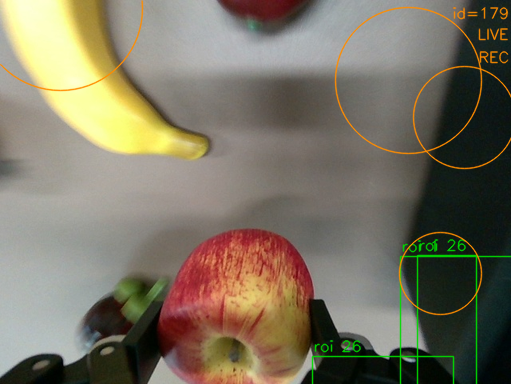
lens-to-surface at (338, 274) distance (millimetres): 253
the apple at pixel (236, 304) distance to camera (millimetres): 117
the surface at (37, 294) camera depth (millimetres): 302
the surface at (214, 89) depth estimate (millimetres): 193
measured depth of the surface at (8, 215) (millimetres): 257
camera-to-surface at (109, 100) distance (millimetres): 174
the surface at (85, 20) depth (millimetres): 161
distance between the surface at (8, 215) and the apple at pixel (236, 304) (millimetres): 246
